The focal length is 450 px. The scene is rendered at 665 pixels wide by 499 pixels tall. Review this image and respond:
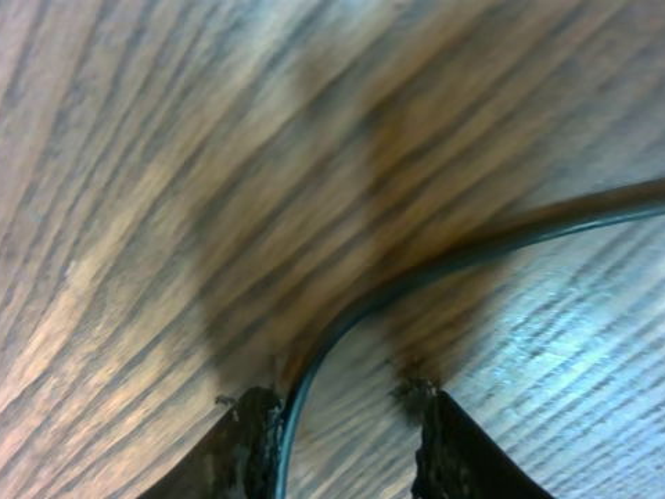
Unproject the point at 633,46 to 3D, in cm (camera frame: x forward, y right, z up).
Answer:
(6.5, 4.6, 3.1)

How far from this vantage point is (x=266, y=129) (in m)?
0.08

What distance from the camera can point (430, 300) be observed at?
0.09m

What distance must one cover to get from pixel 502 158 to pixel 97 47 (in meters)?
0.07

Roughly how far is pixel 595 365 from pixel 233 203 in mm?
78

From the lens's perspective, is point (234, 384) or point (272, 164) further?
point (234, 384)

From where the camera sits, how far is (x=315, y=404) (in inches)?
4.06

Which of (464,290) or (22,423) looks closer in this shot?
(464,290)

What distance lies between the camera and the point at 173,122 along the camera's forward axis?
83 mm

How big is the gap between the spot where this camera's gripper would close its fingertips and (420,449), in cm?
1.9

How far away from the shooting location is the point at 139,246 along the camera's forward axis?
9.5cm

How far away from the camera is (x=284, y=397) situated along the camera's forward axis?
0.10 m

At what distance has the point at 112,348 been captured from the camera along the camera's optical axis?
107mm

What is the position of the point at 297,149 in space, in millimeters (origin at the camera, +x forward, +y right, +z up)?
(81, -6, 18)

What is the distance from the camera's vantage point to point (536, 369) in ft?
0.29

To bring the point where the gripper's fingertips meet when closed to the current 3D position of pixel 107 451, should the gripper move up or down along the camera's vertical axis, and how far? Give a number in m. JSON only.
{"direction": "down", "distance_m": 0.019}

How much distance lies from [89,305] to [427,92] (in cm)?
8.5

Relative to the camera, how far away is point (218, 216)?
89mm

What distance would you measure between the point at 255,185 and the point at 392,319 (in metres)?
0.04

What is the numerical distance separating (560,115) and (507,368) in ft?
0.17

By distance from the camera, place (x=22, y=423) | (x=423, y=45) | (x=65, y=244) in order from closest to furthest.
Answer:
(x=423, y=45)
(x=65, y=244)
(x=22, y=423)

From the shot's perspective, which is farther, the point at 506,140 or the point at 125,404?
the point at 125,404

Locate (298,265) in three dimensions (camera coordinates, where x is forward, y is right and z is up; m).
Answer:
(0.090, -0.007, -0.003)

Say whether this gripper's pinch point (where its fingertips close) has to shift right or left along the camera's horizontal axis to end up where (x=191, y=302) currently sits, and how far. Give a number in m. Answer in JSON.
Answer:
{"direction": "left", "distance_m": 0.035}

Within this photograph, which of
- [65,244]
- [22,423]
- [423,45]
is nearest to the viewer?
[423,45]

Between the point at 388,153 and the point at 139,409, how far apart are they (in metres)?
0.09

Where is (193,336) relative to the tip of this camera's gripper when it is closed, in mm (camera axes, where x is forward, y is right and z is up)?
(7, -36, 15)
